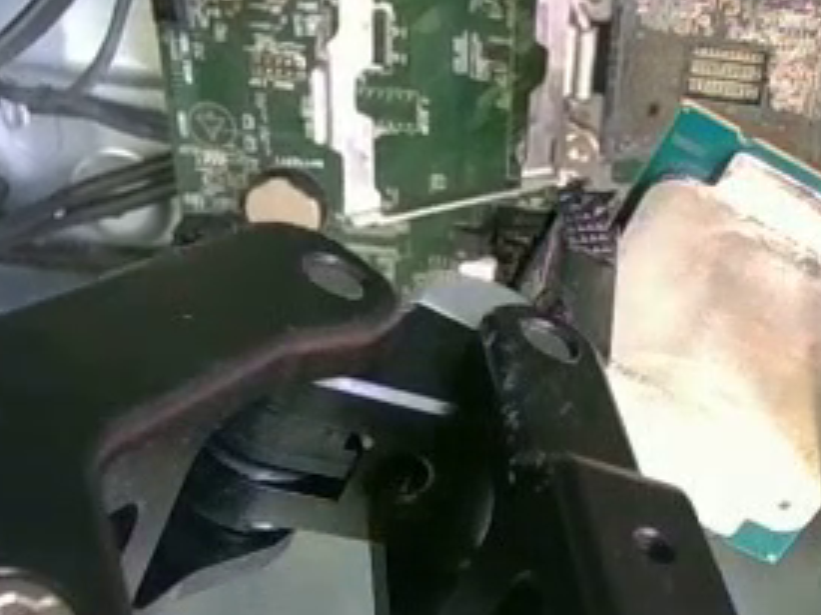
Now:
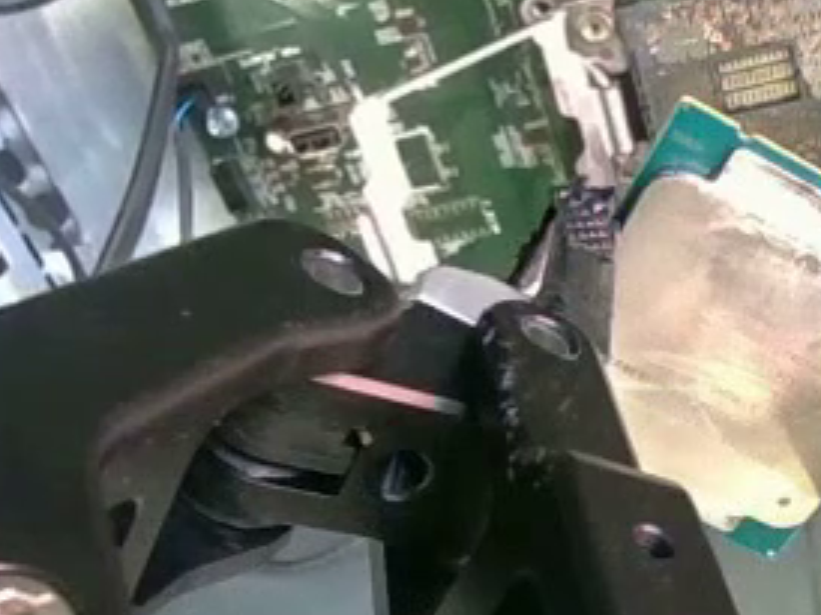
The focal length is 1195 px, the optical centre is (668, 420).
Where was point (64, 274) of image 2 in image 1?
out of view
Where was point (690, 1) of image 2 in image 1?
out of view
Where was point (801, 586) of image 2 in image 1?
hidden
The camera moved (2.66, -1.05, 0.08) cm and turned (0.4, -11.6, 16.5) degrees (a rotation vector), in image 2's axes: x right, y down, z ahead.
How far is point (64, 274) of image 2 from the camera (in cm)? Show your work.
Match in image 1: out of view, so can't triangulate
Estimated depth ≈ 33.8 cm
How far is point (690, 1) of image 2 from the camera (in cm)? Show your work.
Match in image 1: out of view, so can't triangulate
Estimated depth ≈ 27.8 cm
